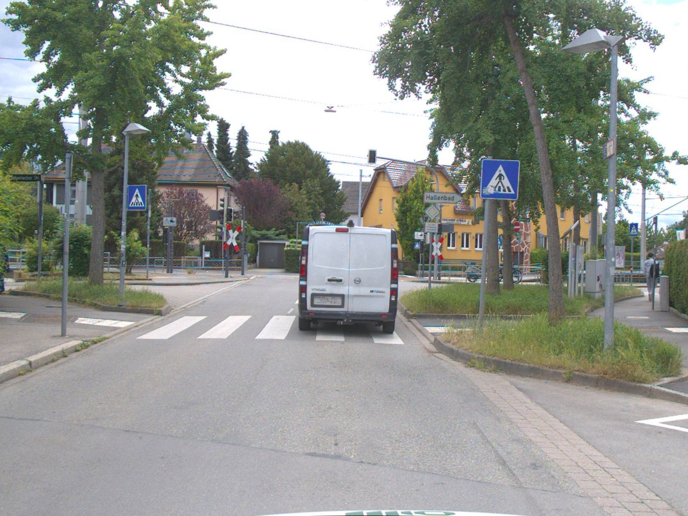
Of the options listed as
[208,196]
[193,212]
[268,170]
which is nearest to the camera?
[193,212]

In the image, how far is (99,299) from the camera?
1717 centimetres

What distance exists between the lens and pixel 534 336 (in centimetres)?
971

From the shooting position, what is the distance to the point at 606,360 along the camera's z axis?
27.4ft

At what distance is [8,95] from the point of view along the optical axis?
1972cm

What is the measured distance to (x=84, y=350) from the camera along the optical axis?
10.6m

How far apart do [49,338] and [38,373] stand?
2360 millimetres

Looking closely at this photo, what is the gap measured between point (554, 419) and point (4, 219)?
34.7ft

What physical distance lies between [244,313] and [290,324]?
2.87 m

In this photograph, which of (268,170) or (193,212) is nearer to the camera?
(193,212)

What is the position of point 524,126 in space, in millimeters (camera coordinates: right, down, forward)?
(4964, -3456, 18945)

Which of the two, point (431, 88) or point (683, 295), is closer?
point (431, 88)

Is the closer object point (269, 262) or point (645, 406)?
point (645, 406)

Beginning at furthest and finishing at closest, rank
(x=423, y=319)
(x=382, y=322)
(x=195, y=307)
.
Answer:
1. (x=195, y=307)
2. (x=423, y=319)
3. (x=382, y=322)

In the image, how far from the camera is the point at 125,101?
18775 millimetres

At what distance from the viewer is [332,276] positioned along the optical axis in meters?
12.3

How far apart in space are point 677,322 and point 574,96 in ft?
20.5

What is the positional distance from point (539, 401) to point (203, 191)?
61807mm

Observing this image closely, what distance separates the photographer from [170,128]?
20.7 meters

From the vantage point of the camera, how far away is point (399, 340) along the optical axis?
482 inches

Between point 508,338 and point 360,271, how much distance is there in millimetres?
3259

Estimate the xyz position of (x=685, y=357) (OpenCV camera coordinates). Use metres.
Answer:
(5.08, 1.40, 10.19)

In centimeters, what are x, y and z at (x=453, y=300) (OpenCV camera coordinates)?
(258, 96, 1629)
